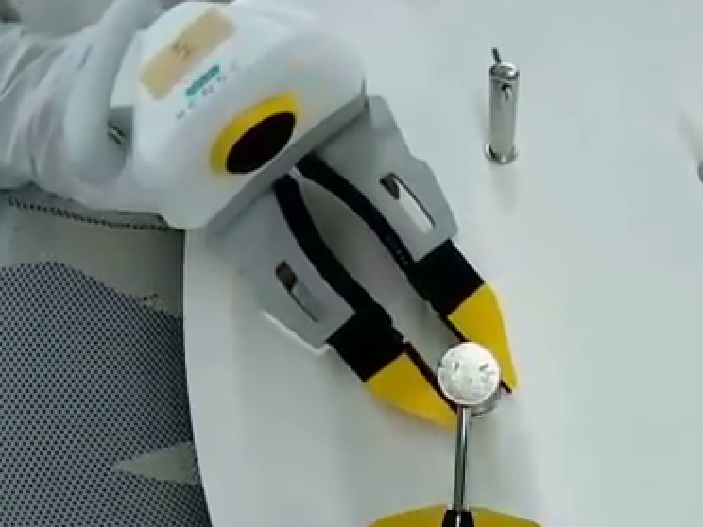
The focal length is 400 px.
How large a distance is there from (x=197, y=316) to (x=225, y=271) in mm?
32

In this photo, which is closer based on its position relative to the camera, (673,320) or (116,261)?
(673,320)

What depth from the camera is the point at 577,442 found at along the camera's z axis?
5.57 inches

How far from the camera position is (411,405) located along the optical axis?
0.480 feet

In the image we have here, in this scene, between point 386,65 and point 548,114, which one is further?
point 386,65

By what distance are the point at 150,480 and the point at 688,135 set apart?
0.423 meters

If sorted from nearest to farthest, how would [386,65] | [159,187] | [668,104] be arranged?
[159,187], [668,104], [386,65]

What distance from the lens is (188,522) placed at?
0.725 feet

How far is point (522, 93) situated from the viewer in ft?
0.732

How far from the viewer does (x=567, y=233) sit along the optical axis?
0.180m

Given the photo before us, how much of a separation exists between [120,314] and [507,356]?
243mm

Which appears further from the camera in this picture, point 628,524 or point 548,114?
point 548,114

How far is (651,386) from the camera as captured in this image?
13.9 cm

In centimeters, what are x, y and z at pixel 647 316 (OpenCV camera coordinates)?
(14.0, 2.0, 15.1)

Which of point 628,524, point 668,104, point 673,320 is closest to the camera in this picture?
point 628,524

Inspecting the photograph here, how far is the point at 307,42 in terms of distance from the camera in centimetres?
8.7

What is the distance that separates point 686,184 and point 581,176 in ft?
0.228

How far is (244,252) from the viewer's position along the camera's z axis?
149 millimetres

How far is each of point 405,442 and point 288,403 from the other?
63 millimetres

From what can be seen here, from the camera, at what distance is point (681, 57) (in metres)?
0.205

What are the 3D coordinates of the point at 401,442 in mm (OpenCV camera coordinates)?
(21, 81, 167)

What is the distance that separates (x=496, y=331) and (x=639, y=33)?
29.3 cm

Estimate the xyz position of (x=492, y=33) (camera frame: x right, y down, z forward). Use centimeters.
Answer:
(9.3, -18.2, 25.5)
